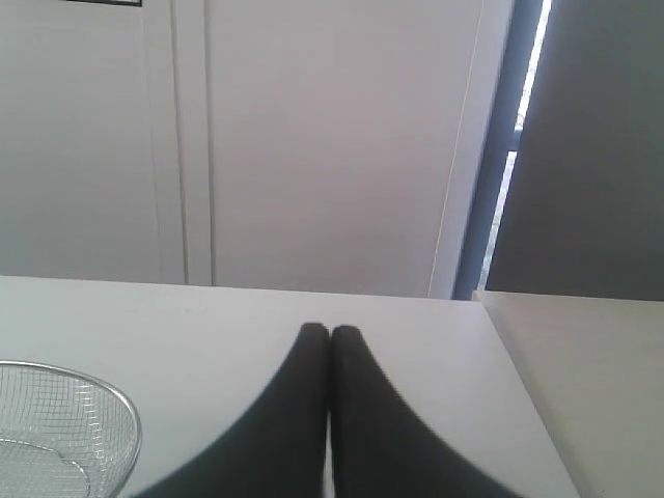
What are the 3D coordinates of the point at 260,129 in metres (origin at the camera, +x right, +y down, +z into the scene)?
(-0.139, -0.199, 1.026)

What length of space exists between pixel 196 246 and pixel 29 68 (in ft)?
1.544

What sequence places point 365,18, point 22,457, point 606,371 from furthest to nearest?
point 365,18, point 606,371, point 22,457

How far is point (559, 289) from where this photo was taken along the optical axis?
1.049 metres

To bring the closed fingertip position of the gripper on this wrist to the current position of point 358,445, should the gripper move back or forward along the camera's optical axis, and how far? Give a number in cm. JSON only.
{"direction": "back", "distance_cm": 5.1}

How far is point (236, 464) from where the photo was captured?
0.209ft

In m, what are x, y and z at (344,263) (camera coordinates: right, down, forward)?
(0.033, 0.079, 1.162)

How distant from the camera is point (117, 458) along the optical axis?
464 mm

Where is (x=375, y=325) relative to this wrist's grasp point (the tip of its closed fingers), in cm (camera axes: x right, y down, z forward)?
(6.0, 10.0, 58.6)

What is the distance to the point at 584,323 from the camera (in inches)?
29.43

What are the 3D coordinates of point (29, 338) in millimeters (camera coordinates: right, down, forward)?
(-378, 139, 649)

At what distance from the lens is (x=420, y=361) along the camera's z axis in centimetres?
64.4

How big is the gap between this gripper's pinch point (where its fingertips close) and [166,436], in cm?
46.8

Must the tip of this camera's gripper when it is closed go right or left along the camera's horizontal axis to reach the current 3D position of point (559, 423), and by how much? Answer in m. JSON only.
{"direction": "right", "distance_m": 0.251}

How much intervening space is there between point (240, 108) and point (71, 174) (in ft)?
1.284

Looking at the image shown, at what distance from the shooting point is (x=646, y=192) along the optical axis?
0.922 m

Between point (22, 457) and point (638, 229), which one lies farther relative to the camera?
point (638, 229)

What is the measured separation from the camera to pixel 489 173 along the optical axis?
104.8 centimetres

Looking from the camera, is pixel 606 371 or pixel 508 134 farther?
pixel 508 134

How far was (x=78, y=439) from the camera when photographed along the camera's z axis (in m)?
0.491

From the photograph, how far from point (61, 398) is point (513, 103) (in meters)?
0.873

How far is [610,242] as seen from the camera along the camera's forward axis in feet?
3.204

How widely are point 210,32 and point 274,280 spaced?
548 mm

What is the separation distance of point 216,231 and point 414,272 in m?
0.456

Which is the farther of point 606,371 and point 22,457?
point 606,371

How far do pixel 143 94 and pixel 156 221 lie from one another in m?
0.274

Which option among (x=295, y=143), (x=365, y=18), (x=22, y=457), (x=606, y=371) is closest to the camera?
(x=22, y=457)
